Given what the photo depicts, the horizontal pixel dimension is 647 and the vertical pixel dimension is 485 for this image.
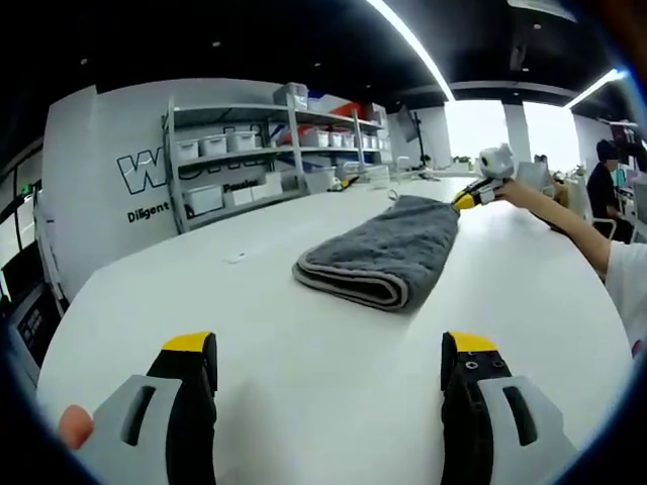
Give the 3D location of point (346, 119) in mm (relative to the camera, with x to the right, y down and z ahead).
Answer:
(329, -2123, 3290)

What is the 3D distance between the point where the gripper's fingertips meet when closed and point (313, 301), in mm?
96

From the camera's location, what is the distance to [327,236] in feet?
1.417

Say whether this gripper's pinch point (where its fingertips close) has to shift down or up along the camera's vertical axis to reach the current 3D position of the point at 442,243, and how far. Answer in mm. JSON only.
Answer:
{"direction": "up", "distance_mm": 49}

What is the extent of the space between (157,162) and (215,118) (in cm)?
87.1

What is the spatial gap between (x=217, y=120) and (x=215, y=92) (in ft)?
1.795

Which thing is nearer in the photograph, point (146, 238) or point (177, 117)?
point (177, 117)

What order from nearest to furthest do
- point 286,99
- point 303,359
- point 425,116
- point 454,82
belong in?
point 303,359
point 286,99
point 454,82
point 425,116

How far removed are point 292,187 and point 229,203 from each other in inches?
43.92

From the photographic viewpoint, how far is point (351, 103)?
4.417 meters

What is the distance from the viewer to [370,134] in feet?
15.225

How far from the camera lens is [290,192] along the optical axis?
259.0 cm

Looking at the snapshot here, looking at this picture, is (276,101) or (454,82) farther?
(454,82)

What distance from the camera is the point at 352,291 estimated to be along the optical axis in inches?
8.34

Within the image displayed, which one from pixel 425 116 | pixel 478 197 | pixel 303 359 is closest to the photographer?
pixel 303 359

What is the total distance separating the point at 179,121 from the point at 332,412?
103.81 inches

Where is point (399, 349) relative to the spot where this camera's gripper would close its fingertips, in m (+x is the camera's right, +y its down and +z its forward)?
(0.057, 0.030, 0.015)

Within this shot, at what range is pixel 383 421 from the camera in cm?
8.6

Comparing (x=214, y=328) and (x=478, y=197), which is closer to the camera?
(x=214, y=328)

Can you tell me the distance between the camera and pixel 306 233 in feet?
1.552

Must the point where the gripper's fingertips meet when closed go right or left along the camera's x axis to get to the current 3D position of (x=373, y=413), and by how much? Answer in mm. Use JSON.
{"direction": "right", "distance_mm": 30}

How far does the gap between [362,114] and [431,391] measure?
5.750m

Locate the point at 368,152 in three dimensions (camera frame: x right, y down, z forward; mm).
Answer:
(900, -1964, 4345)

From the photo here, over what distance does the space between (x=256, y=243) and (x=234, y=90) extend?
3.089 m

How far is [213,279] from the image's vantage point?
0.303m

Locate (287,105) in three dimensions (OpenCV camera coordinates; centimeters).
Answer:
(-50.3, -172.5, 228.7)

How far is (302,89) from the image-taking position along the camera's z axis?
8.168ft
